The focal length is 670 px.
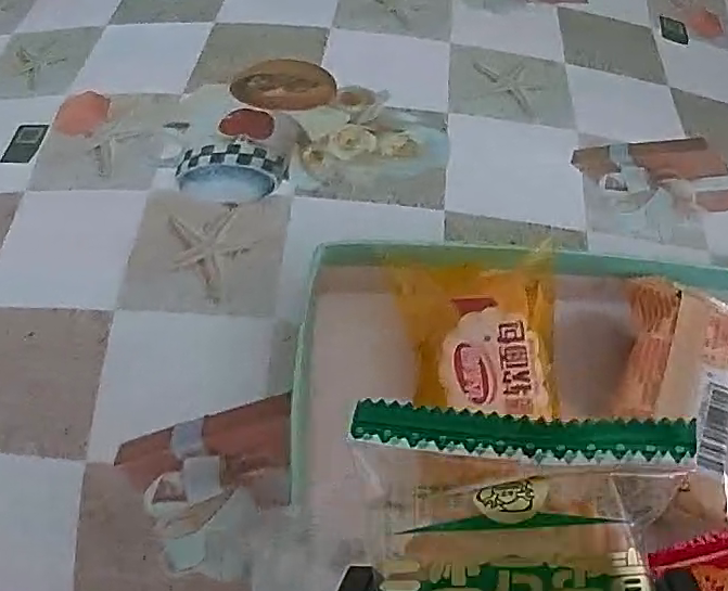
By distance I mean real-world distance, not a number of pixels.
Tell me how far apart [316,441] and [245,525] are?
0.039 m

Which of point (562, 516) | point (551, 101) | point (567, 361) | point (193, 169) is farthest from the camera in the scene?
point (551, 101)

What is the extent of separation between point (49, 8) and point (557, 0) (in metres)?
0.322

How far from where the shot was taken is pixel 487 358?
0.663 feet

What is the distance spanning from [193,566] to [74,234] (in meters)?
0.153

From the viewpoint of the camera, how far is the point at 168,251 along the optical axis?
0.900 feet

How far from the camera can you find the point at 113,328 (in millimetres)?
255

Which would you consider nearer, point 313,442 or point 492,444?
point 492,444

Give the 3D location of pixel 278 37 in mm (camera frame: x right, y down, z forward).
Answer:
(-52, -143, 349)

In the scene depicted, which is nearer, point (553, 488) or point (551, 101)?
point (553, 488)

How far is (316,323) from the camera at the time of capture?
25.6 cm

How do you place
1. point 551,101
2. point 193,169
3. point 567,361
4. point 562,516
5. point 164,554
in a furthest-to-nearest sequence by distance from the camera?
point 551,101 > point 193,169 > point 567,361 > point 164,554 > point 562,516

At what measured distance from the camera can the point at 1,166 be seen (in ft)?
0.972

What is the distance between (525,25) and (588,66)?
4.7 centimetres

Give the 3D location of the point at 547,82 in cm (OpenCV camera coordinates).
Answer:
(9.5, -12.0, 34.6)

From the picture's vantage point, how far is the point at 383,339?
0.839 ft

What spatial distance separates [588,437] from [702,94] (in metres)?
0.334

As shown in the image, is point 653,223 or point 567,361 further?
point 653,223

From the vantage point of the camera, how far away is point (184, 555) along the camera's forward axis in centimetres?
21.2

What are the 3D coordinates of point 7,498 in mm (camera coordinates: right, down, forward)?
(-138, 67, 218)

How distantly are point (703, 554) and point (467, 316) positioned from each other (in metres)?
0.108

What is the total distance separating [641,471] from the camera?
106 millimetres

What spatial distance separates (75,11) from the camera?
0.362 metres
